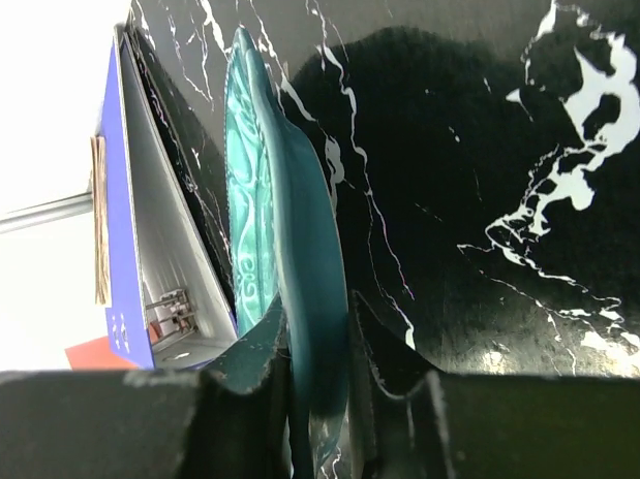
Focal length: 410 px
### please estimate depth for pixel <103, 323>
Close to 78.7 cm.

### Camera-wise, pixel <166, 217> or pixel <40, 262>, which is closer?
Should be pixel <166, 217>.

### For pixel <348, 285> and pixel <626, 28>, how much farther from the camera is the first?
Approximately 11.2 cm.

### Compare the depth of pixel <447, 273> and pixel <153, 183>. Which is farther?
Pixel <153, 183> is deeper.

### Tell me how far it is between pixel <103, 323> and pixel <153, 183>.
~53.3 cm

